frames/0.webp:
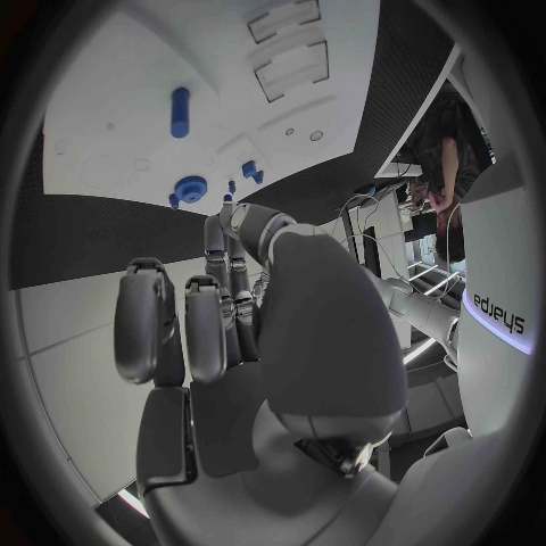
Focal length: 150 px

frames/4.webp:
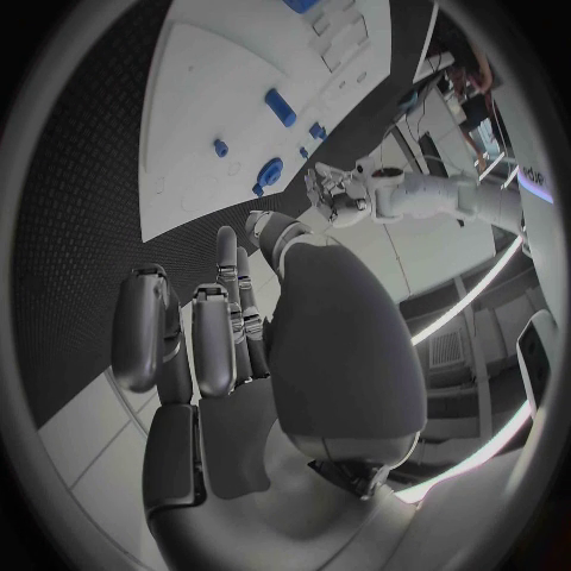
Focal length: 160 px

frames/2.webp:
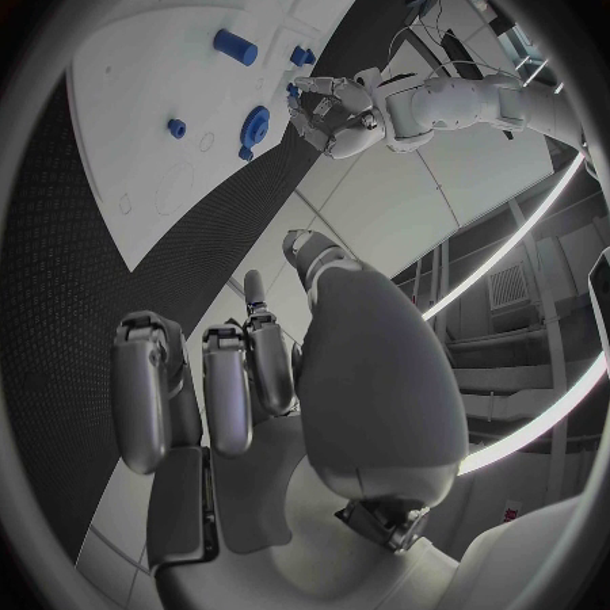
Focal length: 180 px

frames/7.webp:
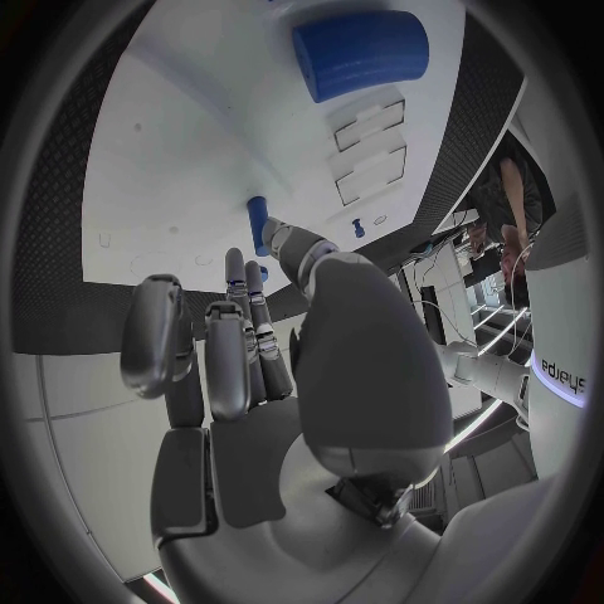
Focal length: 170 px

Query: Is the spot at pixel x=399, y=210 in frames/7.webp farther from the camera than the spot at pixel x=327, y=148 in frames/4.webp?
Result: no
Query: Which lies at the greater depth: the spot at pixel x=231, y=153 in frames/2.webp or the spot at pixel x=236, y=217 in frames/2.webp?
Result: the spot at pixel x=236, y=217 in frames/2.webp
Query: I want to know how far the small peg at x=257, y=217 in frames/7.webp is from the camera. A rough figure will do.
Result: ~5 inches
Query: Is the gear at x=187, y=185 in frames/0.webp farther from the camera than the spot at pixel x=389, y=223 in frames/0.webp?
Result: no
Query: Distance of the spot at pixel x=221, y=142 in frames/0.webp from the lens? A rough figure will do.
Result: ~7 inches
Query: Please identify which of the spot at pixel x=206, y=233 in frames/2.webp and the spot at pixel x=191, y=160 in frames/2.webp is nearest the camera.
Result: the spot at pixel x=191, y=160 in frames/2.webp
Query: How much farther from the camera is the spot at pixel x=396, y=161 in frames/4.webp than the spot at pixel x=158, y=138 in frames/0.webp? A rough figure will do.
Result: 35 inches
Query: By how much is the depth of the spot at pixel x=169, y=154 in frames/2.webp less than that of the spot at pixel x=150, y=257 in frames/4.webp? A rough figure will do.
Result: 4 inches
